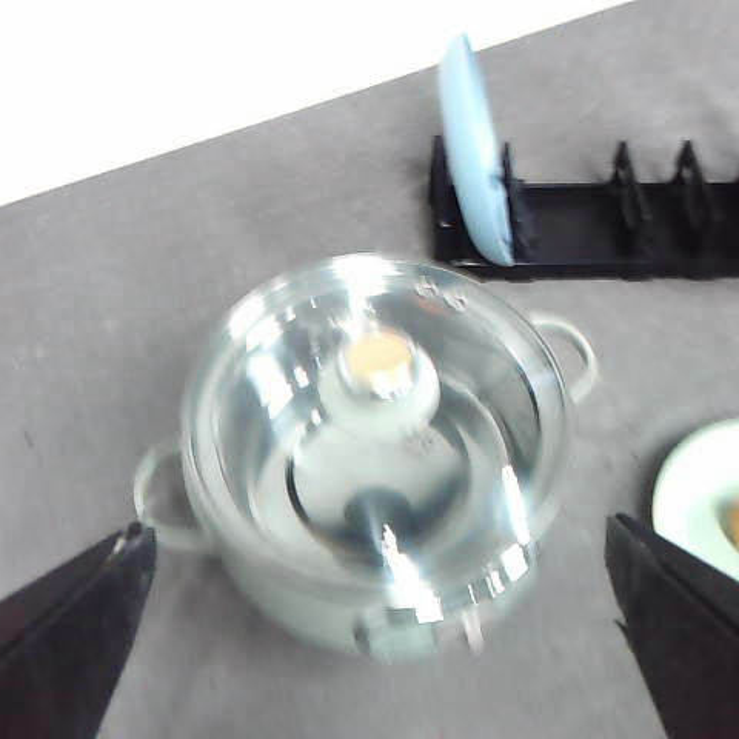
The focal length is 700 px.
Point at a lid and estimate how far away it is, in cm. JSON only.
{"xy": [374, 416], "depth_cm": 39.7}
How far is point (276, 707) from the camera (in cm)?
47.1
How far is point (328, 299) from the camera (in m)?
0.494
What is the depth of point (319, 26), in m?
0.758
